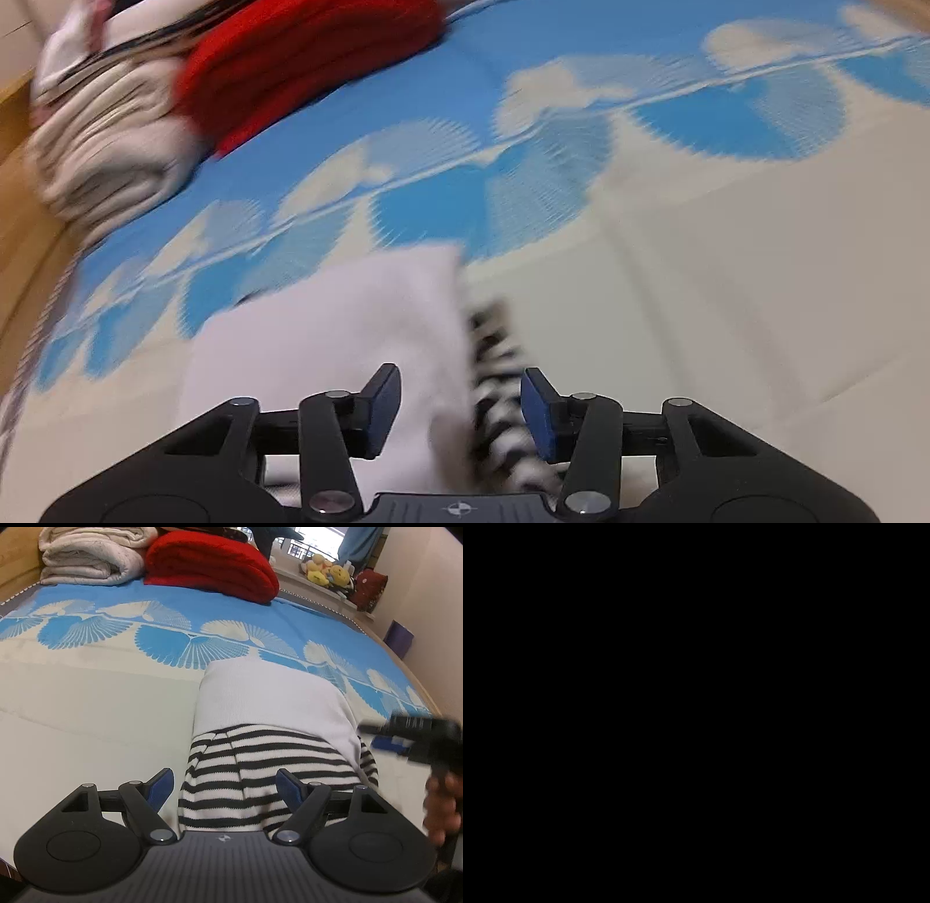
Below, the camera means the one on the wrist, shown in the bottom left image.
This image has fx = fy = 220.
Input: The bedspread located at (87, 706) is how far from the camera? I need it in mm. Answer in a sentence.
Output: The z-distance from the camera to the bedspread located at (87, 706) is 267 millimetres.
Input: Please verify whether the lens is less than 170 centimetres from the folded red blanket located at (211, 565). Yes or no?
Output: Yes.
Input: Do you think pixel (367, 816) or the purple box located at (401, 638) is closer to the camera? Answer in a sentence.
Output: Checking pixel (367, 816) against the purple box located at (401, 638), the one with less depth is pixel (367, 816).
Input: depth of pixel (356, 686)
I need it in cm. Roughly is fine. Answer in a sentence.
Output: Pixel (356, 686) appears at a camera distance of 54 centimetres.
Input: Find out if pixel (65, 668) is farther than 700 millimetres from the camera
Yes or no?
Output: No.
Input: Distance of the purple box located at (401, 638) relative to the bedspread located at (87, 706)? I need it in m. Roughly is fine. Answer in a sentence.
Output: Taking depth into account, the bedspread located at (87, 706) and the purple box located at (401, 638) are 1.71 metres apart.
